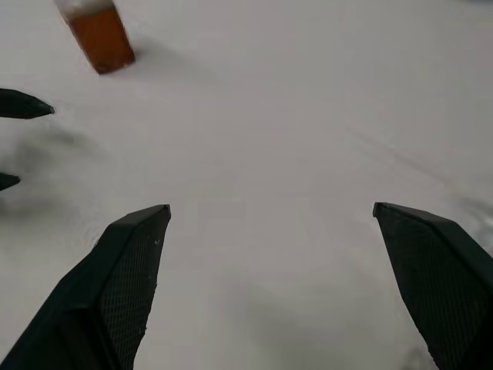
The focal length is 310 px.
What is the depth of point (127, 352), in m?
0.067
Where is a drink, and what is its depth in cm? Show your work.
Location: (100, 34)
Endpoints: (81, 47), (124, 30)
Span in the image = √((124 - 81)² + (47 - 30)²) = 46 px
Physical span ≈ 5.3 cm
Depth = focal length × physical span / span in the image = 310 × 5.3 / 46 = 35.7 cm
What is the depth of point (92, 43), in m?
0.350
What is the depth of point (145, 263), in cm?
7.8
